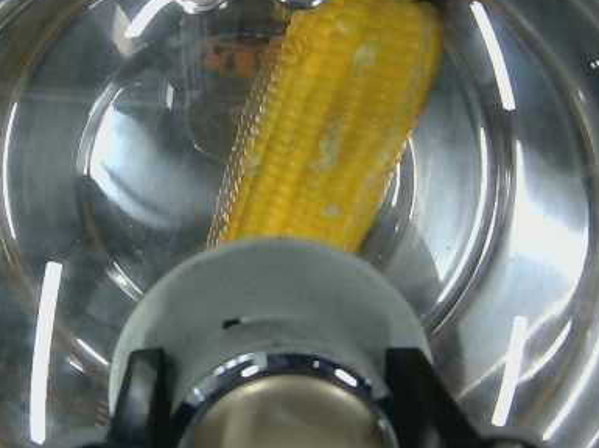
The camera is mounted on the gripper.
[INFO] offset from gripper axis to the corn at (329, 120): 2.1 centimetres right and 5.3 centimetres up
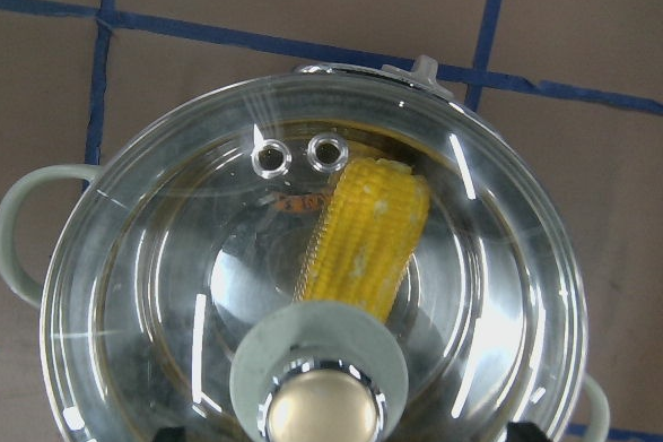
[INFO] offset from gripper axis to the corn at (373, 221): 2.2 centimetres right and 5.9 centimetres up
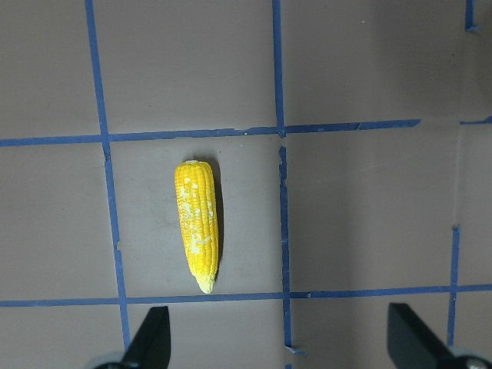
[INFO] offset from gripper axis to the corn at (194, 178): 8.2 centimetres left and 3.4 centimetres up
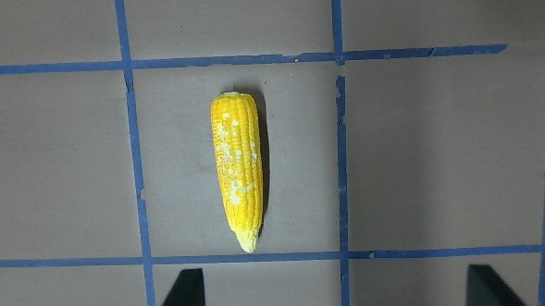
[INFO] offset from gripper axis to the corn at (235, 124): 8.0 centimetres left and 2.4 centimetres up
